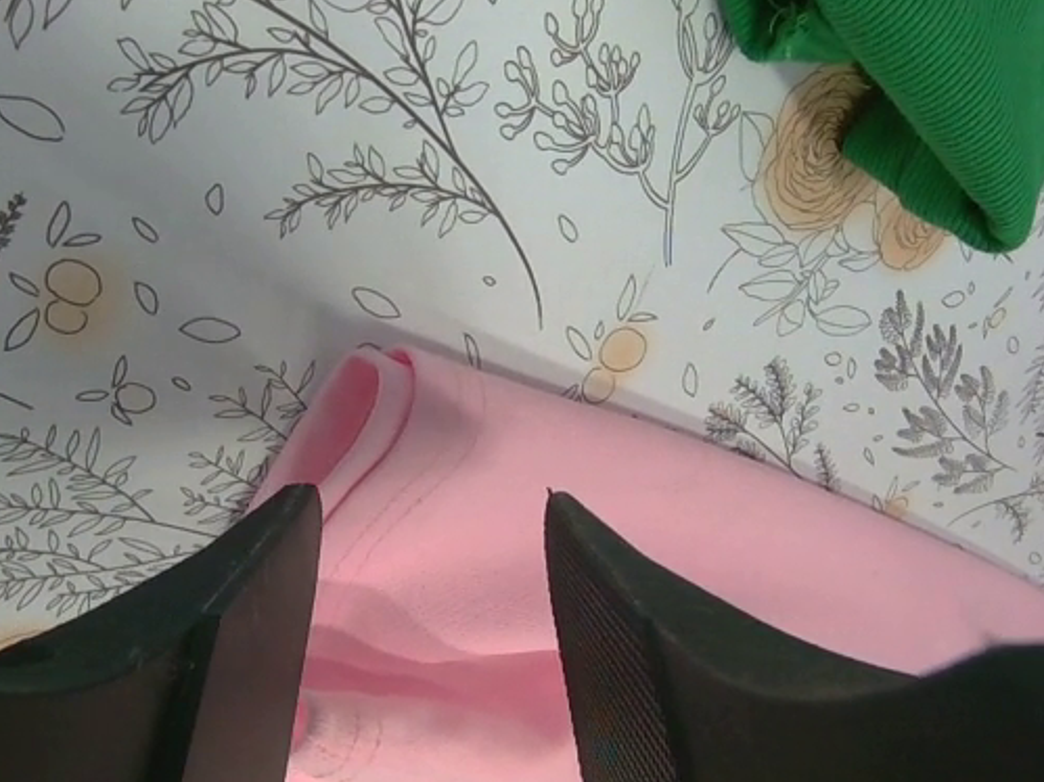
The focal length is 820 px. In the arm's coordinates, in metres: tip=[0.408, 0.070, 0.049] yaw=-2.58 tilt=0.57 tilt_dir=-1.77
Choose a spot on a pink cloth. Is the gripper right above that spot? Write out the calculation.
Pink cloth: pixel (411, 479)
Going straight down, the gripper lands at: (386, 455)
Error right in the image ≈ 0.006 m
Error up in the image ≈ -0.009 m
Image right, in the arm's axes = (cos(yaw), sin(yaw)) = (cos(-2.58), sin(-2.58)) = (-0.846, -0.533)
Image up, in the arm's axes = (-sin(yaw), cos(yaw)) = (0.533, -0.846)
Move = error right × image right + error up × image up = 0.006 × (-0.846, -0.533) + (-0.009) × (0.533, -0.846) = (-0.010, 0.004) m
Target = tip + move = (0.408, 0.070) + (-0.010, 0.004) = (0.398, 0.074) m
Length of the move = √((-0.010)² + 0.004²) = 0.011 m
Lined up (within 0.02 m)? 0.011 < 0.02, so yes
